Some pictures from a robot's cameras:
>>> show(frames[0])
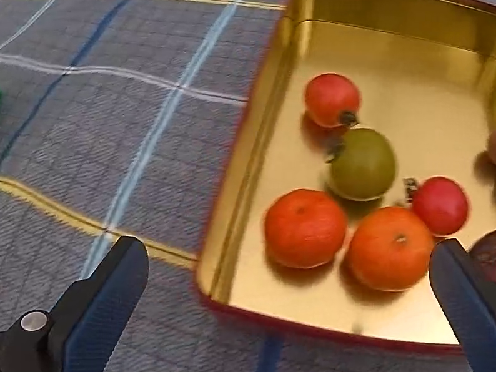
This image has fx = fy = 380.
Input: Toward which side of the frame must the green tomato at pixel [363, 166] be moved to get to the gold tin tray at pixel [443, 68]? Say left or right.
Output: right
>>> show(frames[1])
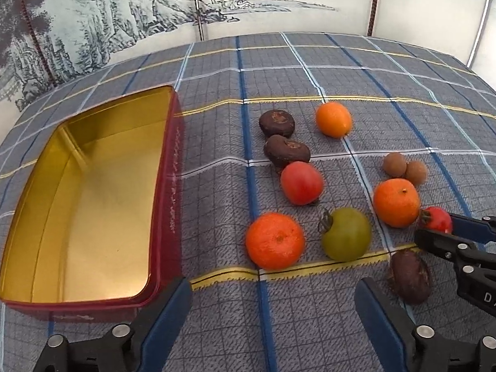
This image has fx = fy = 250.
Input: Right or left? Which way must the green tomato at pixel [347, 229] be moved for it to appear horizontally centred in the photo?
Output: left
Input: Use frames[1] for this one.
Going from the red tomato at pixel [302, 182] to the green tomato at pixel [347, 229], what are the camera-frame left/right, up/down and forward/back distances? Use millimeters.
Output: right by 27 mm / down by 33 mm / back by 26 mm
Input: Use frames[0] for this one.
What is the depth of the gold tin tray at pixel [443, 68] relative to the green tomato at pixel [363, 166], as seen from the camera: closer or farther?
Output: farther
